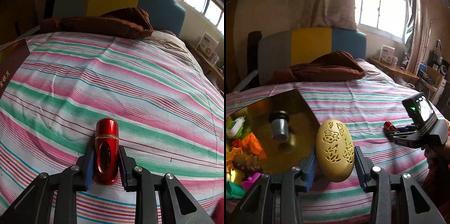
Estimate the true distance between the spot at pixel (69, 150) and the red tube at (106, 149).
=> Straight line: 5.2 centimetres.
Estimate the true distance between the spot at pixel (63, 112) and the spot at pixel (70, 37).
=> Straight line: 32.7 centimetres.
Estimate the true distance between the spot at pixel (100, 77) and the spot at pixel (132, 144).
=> Straight line: 13.5 centimetres.
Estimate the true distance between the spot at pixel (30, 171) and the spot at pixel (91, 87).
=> Straight line: 16.4 centimetres.
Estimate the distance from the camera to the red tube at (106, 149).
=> Depth: 10.5 centimetres.
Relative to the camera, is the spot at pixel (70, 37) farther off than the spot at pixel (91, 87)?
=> Yes
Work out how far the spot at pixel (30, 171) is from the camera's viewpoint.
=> Maybe 9.3 centimetres.
